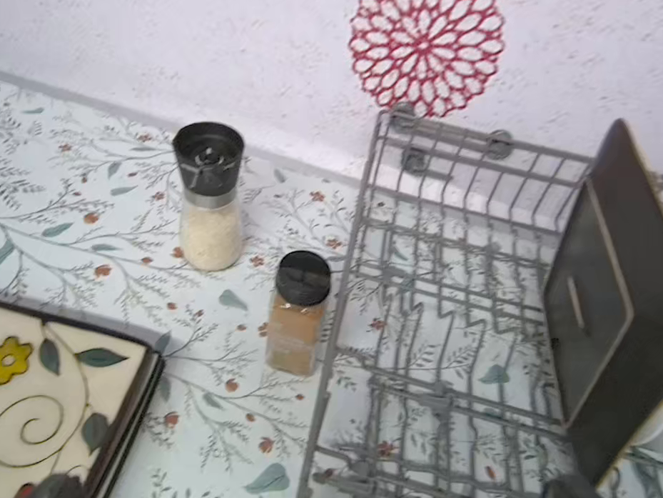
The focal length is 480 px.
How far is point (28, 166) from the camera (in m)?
0.560
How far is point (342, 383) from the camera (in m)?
0.423
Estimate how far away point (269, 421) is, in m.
0.391
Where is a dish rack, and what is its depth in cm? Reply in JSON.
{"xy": [437, 444], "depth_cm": 39.0}
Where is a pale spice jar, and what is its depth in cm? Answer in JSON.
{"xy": [303, 271], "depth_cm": 36.5}
